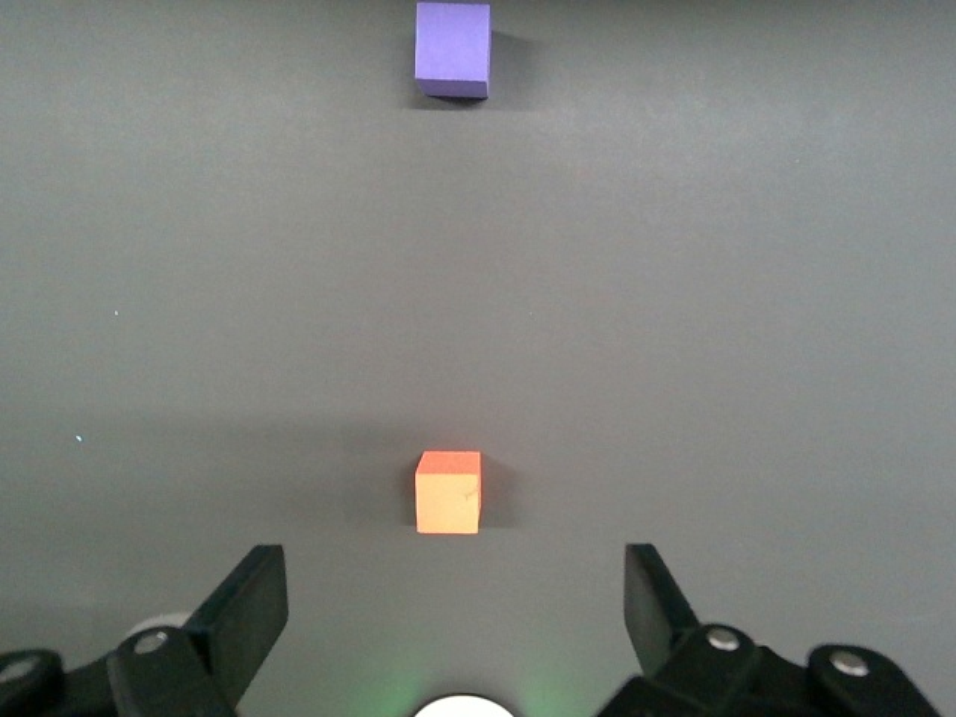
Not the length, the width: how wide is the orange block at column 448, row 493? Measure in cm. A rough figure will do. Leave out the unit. 7
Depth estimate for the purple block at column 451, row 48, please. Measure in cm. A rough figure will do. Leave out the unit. 48
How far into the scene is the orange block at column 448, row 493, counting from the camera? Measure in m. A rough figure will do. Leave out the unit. 0.56
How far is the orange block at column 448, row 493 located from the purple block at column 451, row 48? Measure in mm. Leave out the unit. 397
